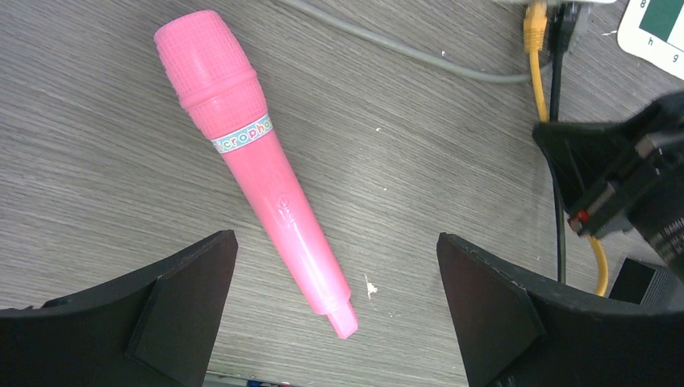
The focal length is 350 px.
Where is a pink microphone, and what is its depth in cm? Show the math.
Position in the image: (266, 193)
Edges: (176, 19), (357, 317)
Apparent size = sqrt((357 - 176)**2 + (317 - 19)**2) = 349 px
Physical size ~ 22.2 cm
Distance = focal length * physical size / apparent size = 350 * 22.2 / 349 = 22.3 cm
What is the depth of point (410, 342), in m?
0.308
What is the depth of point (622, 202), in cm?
19.6
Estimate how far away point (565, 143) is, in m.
0.254
